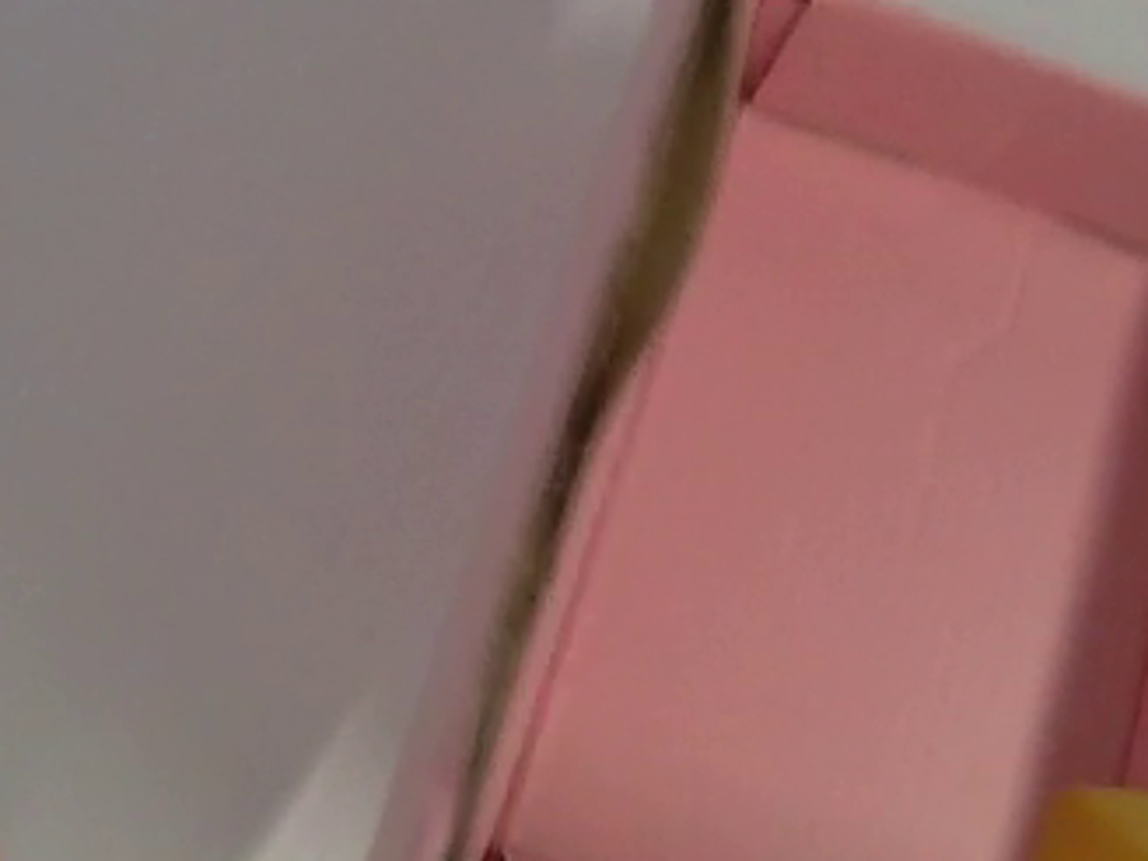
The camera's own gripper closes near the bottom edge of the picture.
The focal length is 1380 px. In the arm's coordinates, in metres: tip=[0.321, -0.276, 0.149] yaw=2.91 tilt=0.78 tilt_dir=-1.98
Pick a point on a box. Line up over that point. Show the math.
Box: pixel (953, 533)
Where the gripper would land: (392, 808)
Offset right in the picture ≈ 0.102 m
Offset up in the picture ≈ 0.049 m
Picture right, in the arm's axes = (cos(yaw), sin(yaw)) = (cos(2.91), sin(2.91)) = (-0.973, 0.230)
Picture up, in the arm's axes = (-sin(yaw), cos(yaw)) = (-0.230, -0.973)
Move = offset right · picture right + offset up · picture up = 0.102 · (-0.973, 0.230) + 0.049 · (-0.230, -0.973) = (-0.111, -0.024) m
Goal = tip + move = (0.321, -0.276) + (-0.111, -0.024) = (0.210, -0.300) m
Length of the move = √((-0.111)² + (-0.024)²) = 0.114 m
Already lined up (within 0.02 m)? 0.114 ≥ 0.02, so no
